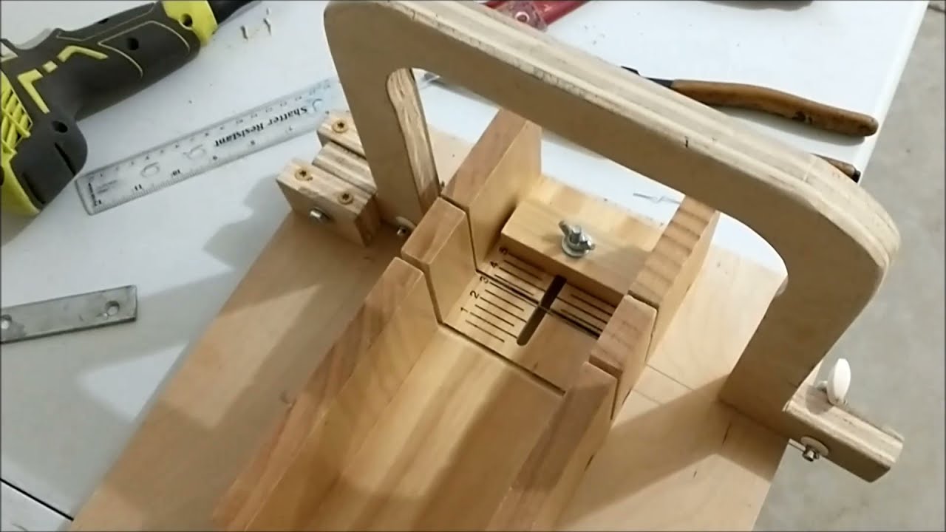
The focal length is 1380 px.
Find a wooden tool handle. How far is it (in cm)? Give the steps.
Position in the image: (777, 106)
Edges: (672, 83), (876, 127)
Span in pixels = sqrt((876 - 672)^2 + (127 - 83)^2) = 209 px
Real span ≈ 14.6 cm
Depth = focal length * real span / span in pixels = 1380 * 14.6 / 209 = 96.4 cm
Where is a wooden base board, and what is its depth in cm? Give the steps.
Position in the image: (323, 306)
Edges: (164, 391), (783, 442)
Span in pixels = sqrt((783 - 164)^2 + (442 - 391)^2) = 621 px
Real span ≈ 39.2 cm
Depth = focal length * real span / span in pixels = 1380 * 39.2 / 621 = 87.1 cm
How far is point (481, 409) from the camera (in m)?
0.85
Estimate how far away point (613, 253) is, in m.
0.86
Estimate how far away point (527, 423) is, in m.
0.85
